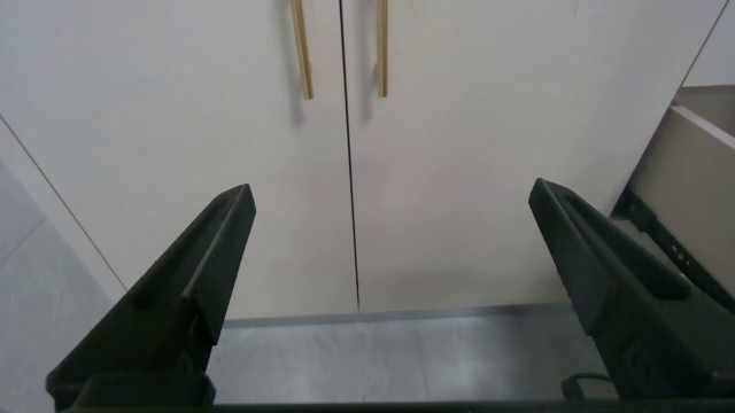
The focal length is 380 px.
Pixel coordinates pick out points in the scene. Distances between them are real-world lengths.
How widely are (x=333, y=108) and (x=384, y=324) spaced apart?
0.561 m

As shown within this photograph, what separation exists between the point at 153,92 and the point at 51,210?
0.860 feet

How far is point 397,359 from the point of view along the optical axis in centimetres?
79.3

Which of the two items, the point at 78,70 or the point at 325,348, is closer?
the point at 78,70

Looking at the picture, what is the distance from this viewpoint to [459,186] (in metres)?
0.539

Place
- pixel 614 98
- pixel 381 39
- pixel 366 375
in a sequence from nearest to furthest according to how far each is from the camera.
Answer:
pixel 381 39
pixel 614 98
pixel 366 375

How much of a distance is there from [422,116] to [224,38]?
0.237 meters

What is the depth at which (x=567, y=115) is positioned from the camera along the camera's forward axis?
47.0cm

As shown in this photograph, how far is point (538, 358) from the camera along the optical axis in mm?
784

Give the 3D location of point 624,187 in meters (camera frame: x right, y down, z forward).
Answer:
(0.398, -0.037, 0.564)

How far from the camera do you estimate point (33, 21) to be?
0.351 m

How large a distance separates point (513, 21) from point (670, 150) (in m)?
0.299

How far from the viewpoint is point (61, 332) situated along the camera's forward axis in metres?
0.534

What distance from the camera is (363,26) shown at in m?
0.381

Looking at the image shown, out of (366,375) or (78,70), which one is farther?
(366,375)

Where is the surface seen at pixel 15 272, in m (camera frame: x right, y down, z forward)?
(-0.452, 0.078, 0.467)

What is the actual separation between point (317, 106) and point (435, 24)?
0.158m

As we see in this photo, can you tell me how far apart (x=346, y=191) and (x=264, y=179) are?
114 mm

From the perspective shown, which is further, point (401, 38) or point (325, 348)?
point (325, 348)

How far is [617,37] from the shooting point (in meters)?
0.405

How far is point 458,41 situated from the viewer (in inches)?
15.63

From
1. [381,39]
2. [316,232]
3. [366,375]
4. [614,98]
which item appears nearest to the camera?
[381,39]

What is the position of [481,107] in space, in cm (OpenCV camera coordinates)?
(14.1, -12.9, 45.4)
